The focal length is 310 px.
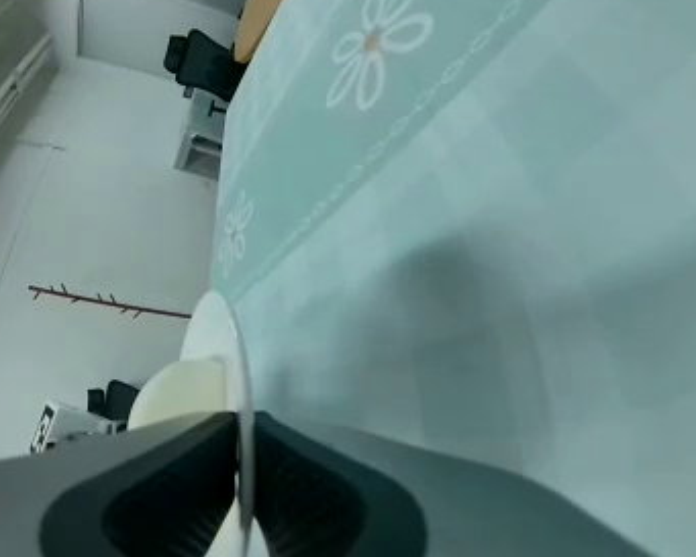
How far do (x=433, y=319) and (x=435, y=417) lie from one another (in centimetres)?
5.3

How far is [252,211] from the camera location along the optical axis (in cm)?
44.7

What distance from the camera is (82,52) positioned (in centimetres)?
214.8

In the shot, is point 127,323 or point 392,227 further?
point 127,323

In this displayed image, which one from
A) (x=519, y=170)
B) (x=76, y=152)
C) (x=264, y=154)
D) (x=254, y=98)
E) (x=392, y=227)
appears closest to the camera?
(x=519, y=170)

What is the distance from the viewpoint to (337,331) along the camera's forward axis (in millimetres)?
244

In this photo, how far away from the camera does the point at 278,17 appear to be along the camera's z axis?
0.536 m

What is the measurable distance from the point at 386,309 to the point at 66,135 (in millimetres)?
3692

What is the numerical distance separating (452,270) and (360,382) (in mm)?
96

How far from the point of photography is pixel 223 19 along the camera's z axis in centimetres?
247.0

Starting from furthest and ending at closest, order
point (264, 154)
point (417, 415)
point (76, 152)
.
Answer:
point (76, 152) > point (264, 154) > point (417, 415)

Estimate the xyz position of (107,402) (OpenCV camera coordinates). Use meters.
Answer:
(-1.651, 0.961, 1.671)

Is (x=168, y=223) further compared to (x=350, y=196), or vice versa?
(x=168, y=223)

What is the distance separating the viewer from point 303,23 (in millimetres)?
416

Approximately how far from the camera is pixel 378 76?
0.824 feet

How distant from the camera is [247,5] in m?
1.020

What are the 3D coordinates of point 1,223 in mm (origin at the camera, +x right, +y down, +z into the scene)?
(-2916, -463, 1502)

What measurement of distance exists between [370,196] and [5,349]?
289.2 centimetres

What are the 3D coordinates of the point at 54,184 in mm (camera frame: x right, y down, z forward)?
(-2661, -894, 1897)

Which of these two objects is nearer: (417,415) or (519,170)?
(519,170)

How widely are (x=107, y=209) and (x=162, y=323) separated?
1.246 m

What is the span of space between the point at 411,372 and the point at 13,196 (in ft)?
11.099

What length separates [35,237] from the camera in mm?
1708
